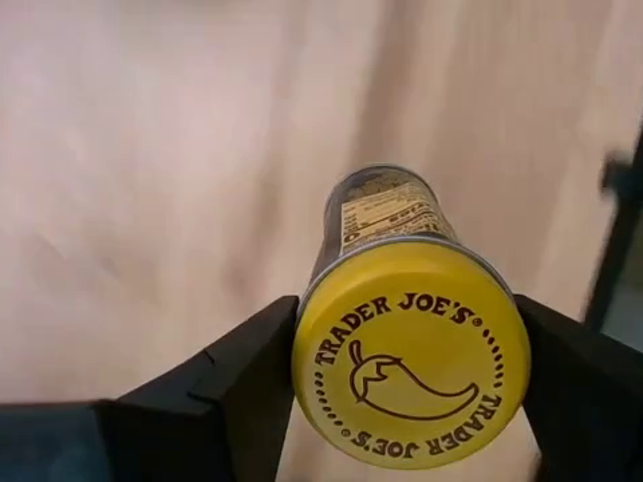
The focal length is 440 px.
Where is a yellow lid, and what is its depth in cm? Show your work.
Pixel: (413, 350)
Edges: (294, 354), (528, 354)
Size in the image = 528 − 294 = 234 px
True size ≈ 4.6 cm
Distance = focal length × true size / size in the image = 440 × 4.6 / 234 = 8.6 cm
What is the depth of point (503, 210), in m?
0.28
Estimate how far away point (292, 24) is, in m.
0.24
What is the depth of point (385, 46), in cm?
24.6
